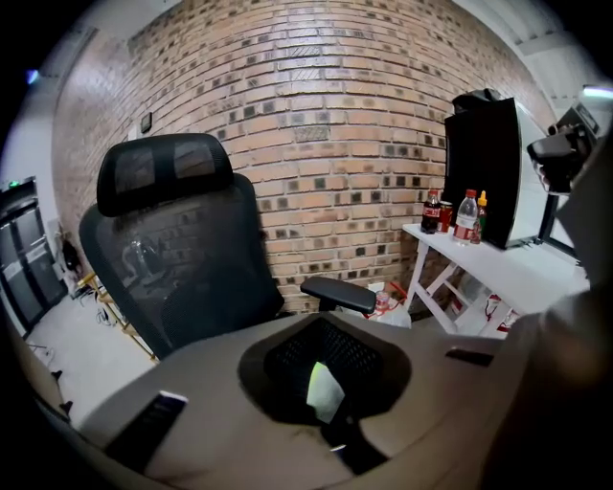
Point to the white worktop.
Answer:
(516, 273)

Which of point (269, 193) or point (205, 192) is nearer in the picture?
point (205, 192)

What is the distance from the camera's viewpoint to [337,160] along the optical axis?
48.3cm

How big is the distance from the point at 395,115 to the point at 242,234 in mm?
708

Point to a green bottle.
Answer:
(323,392)

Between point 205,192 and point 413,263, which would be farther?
point 413,263

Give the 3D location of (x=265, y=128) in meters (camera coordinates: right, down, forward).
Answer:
(-0.181, -0.396, 0.422)

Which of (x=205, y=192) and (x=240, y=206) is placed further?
(x=240, y=206)

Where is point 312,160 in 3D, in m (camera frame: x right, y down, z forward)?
(-0.016, -0.287, 0.480)

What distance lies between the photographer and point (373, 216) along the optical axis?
576 millimetres

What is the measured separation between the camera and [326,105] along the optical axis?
0.397m

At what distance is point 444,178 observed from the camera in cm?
48.6

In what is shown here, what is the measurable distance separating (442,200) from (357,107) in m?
0.522

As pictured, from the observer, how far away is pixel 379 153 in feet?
1.549

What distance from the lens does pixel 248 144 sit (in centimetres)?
44.2

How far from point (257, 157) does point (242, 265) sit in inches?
15.26

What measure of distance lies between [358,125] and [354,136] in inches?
1.71

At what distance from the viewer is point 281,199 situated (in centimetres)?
53.5

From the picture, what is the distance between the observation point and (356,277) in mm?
700
